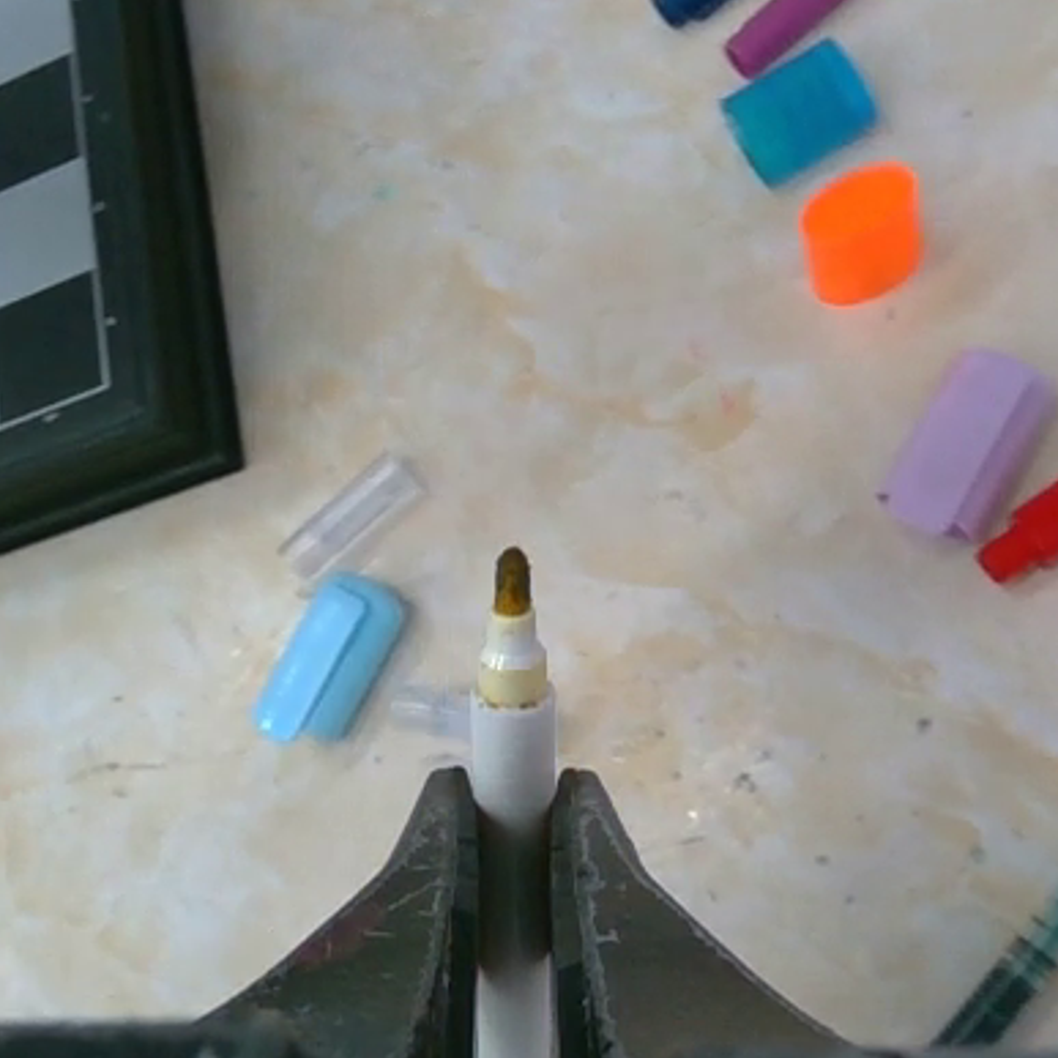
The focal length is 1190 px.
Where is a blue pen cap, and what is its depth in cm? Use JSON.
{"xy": [802, 113], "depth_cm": 28.6}
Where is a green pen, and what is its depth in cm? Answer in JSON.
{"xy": [1012, 982], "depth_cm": 23.9}
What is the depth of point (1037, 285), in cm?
27.2
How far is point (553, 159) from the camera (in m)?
0.32
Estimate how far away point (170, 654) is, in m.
0.33
